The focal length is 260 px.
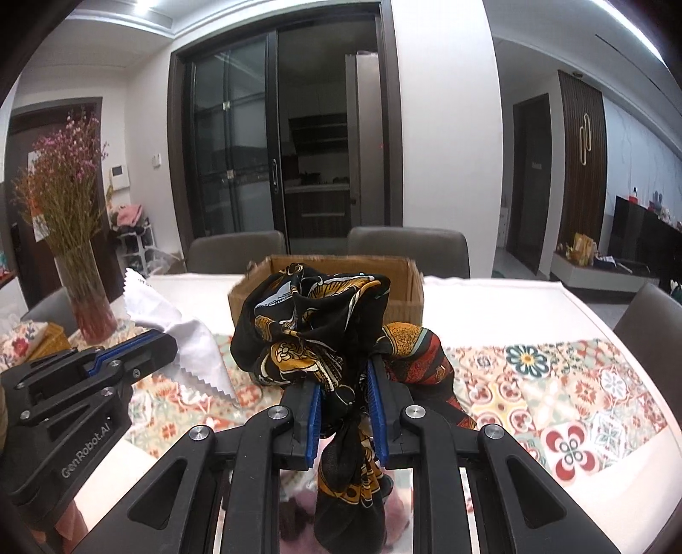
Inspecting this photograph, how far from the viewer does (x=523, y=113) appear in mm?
2175

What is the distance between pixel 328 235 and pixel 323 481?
355.6 centimetres

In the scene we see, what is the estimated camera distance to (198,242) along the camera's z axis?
0.793 metres

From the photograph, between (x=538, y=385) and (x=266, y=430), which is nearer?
(x=266, y=430)

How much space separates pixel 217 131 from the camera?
1392 millimetres

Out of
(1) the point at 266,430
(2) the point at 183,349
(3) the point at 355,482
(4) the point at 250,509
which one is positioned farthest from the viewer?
(2) the point at 183,349

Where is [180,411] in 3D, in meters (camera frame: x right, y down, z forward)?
(-0.247, 0.177, 0.309)

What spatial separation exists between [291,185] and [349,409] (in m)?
3.686

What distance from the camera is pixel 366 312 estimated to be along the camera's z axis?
4.08 inches

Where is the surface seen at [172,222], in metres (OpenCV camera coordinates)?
(-1.289, -0.533, 1.611)

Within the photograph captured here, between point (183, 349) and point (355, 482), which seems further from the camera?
point (183, 349)

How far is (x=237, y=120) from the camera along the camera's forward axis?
52.98 inches

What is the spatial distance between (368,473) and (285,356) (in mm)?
67

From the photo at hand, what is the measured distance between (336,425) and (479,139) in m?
1.568

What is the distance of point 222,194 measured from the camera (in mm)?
1608

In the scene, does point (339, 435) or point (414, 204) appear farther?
point (414, 204)

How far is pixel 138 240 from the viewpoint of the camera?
1.491 m

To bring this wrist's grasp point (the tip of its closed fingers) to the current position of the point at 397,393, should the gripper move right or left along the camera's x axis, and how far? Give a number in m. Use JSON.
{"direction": "right", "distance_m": 0.018}

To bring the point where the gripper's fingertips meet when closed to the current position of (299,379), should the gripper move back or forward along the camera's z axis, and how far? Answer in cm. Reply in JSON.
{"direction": "back", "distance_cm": 2.9}

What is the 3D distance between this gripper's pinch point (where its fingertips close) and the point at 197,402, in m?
0.328

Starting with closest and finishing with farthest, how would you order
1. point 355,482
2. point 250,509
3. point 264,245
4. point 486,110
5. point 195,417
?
point 250,509 → point 355,482 → point 195,417 → point 264,245 → point 486,110

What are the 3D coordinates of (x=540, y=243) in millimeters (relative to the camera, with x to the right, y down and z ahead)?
(2255, -584, 2380)

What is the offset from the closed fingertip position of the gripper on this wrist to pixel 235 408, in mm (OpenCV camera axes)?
(-157, 127, 196)

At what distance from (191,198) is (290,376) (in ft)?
6.633

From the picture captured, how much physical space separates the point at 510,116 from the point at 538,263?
2.079 metres

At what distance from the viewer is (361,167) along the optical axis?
5.038ft

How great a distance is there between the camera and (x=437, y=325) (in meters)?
0.492
